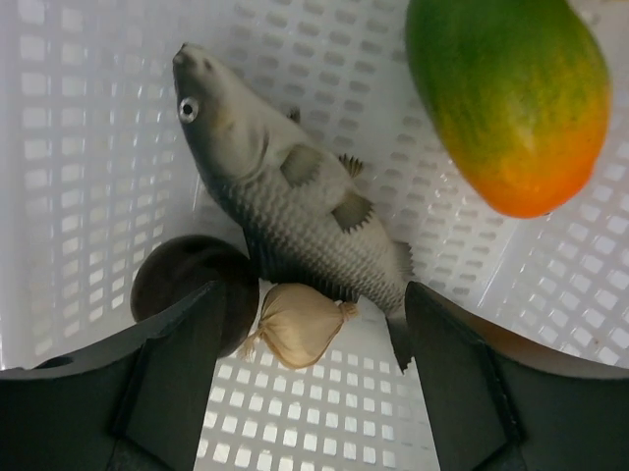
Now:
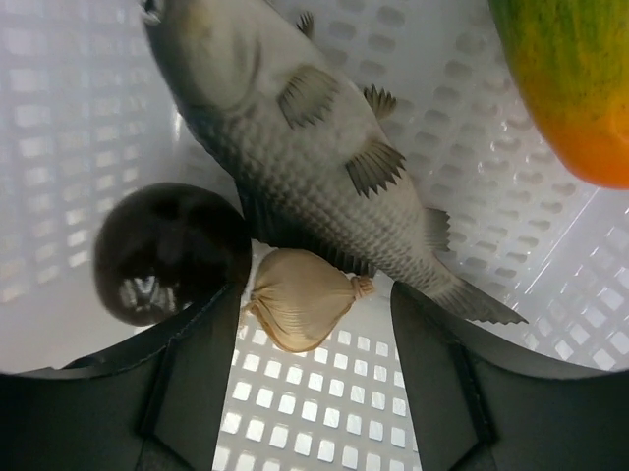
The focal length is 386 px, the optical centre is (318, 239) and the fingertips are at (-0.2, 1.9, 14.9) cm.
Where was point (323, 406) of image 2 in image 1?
[324, 412]
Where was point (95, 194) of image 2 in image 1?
[133, 248]
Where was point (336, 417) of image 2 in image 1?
[335, 420]
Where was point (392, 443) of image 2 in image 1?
[383, 437]
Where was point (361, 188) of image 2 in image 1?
[344, 227]
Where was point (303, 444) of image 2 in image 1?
[310, 443]
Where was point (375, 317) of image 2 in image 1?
[361, 337]
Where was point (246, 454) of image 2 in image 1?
[264, 453]
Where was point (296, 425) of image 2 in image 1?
[303, 428]
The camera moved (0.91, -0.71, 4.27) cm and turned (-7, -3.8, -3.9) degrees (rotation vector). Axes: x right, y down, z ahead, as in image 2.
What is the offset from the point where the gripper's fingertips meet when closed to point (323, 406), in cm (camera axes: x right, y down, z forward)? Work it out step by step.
Match in image 1: (324, 412)
Lens distortion: small
Corrected for the turn = (324, 412) rotated by (7, 3.8, 3.9) degrees = (339, 359)
Shift in y = 359 − 406 = -47 px
Pixels from centre = 359 − 239 = 120 px
Depth = (focal length × move down − pixels from centre × move ahead) ÷ shift = (386 × (-0.71) − 120 × 4.27) ÷ (-47) = (-274.06 − 512.4) ÷ (-47) = -786.46 ÷ (-47) = 16.7 cm
Right of the camera = (x − centre x) × depth ÷ focal length = (323 − 318) × 16.7 ÷ 386 = 0.2 cm
Down from the camera = (y − centre y) × depth ÷ focal length = (406 − 239) × 16.7 ÷ 386 = 7.2 cm
From the fingertips = (right, down, depth) − fingertips = (0.2, 7.2, 16.7) − (-0.2, 1.9, 14.9) = (0.4, 5.3, 1.8) cm
Between the fingers? no
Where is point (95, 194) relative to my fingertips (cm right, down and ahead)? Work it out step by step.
Match in image 1: (133, 248)
Lens distortion: small
Corrected for the turn = (133, 248) rotated by (7, 3.8, 3.9) degrees = (164, 190)
Shift in x = 164 − 95 = 69 px
Pixels from centre = 164 − 318 = -154 px
Depth = (focal length × move right − pixels from centre × move ahead) ÷ shift = (386 × 0.91 − (-154) × 4.27) ÷ 69 = (351.26 − (-657.58)) ÷ 69 = 1008.84 ÷ 69 = 14.6 cm
Right of the camera = (x − centre x) × depth ÷ focal length = (95 − 318) × 14.6 ÷ 386 = -8.4 cm
Down from the camera = (y − centre y) × depth ÷ focal length = (194 − 239) × 14.6 ÷ 386 = -1.7 cm
From the fingertips = (right, down, depth) − fingertips = (-8.4, -1.7, 14.6) − (-0.2, 1.9, 14.9) = (-8.2, -3.6, -0.3) cm
Between the fingers? no
